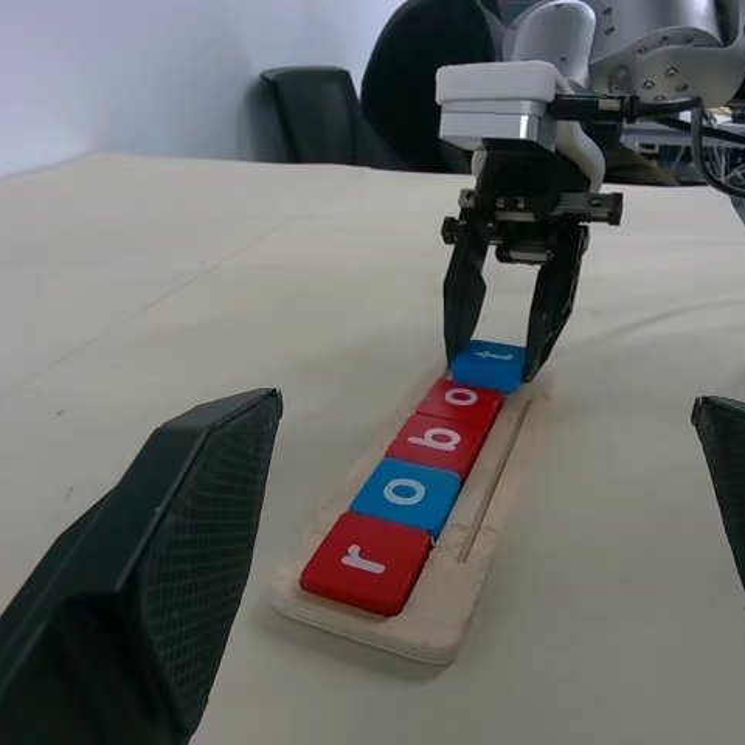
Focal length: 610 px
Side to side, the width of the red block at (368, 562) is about 1.2in.
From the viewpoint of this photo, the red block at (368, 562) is 7.2in away.
